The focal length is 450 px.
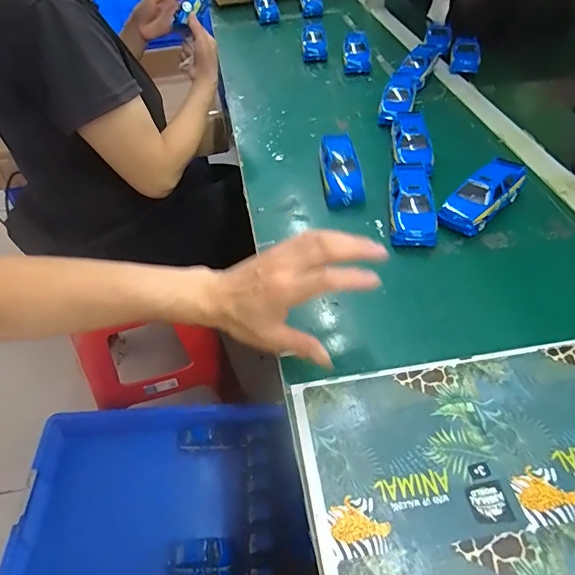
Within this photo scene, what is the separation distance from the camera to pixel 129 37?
2.732ft

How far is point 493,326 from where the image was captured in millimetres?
468

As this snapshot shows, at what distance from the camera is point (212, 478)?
3.181ft

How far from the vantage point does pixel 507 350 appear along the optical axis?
0.449 m

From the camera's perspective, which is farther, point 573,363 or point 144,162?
point 144,162

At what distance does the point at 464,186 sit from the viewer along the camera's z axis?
22.40 inches

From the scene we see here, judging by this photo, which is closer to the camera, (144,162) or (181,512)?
(144,162)

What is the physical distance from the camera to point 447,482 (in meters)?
0.372

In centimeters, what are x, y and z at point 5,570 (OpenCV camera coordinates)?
(-51.1, 51.2, 81.3)

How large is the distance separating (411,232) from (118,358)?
3.667 feet

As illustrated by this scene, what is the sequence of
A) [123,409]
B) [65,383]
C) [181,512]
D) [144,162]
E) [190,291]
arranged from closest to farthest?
[190,291] → [144,162] → [181,512] → [123,409] → [65,383]

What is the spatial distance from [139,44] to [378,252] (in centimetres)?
72.3

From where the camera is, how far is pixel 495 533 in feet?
1.138

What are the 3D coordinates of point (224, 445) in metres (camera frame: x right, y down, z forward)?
(-0.141, 0.348, 1.004)

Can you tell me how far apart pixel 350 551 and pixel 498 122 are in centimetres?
65.8

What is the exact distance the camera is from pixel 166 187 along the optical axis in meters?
0.713

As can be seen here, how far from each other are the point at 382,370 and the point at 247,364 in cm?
83.7

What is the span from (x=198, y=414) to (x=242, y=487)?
18.5 centimetres

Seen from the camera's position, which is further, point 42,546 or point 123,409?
point 123,409

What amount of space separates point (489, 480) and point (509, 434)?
47 mm

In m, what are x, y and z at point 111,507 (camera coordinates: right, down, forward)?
(-0.358, 0.445, 0.916)

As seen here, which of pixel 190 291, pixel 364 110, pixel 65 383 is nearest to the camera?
pixel 190 291

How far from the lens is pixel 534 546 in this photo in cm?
34.1
